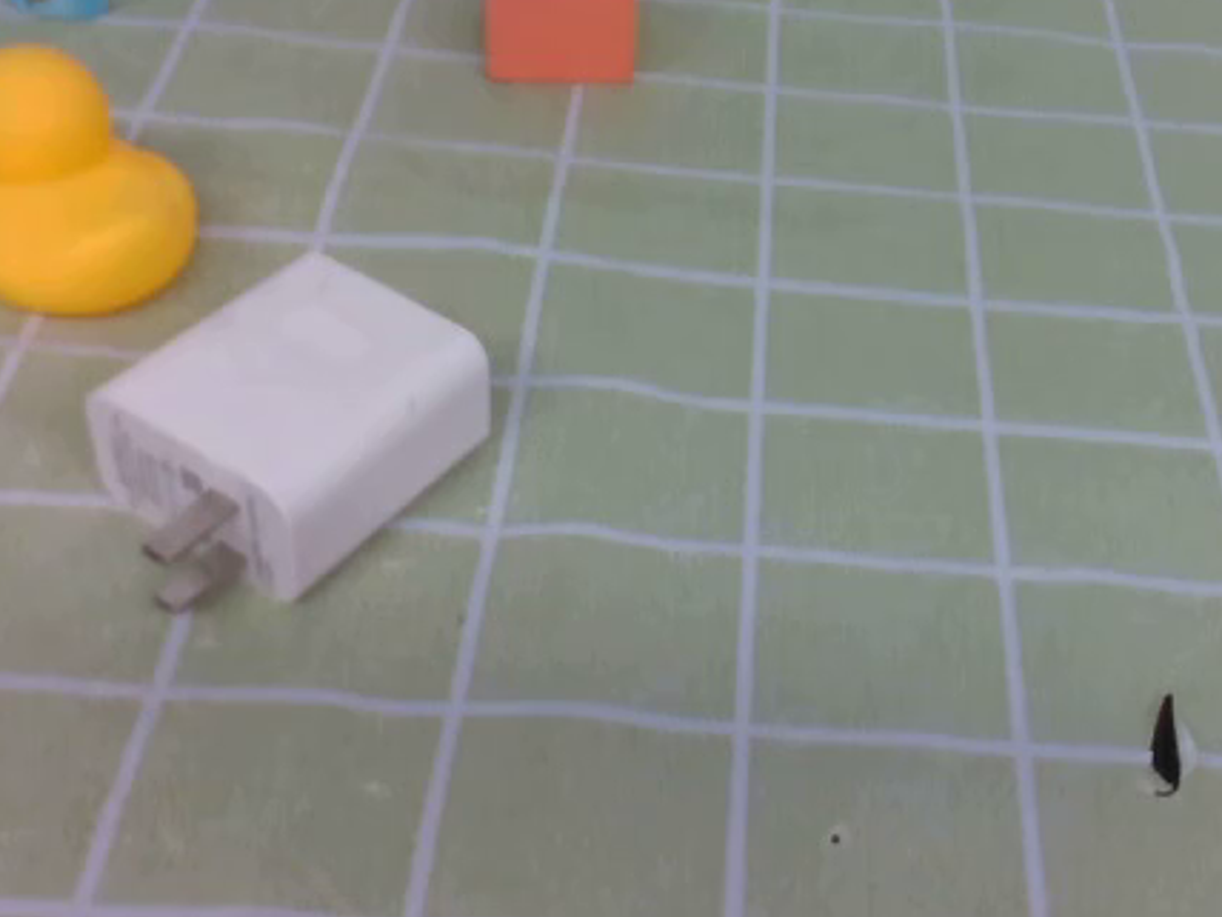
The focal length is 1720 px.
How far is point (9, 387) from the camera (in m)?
0.343
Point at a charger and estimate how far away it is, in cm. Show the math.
Pixel: (289, 424)
Opposite edges: (147, 526), (455, 324)
Apparent size = √((455 - 147)² + (526 - 324)²) = 368 px
Actual size ≈ 6.6 cm
Depth = focal length × actual size / apparent size = 1720 × 6.6 / 368 = 30.8 cm
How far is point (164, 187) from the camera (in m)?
0.362
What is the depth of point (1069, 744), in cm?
30.6
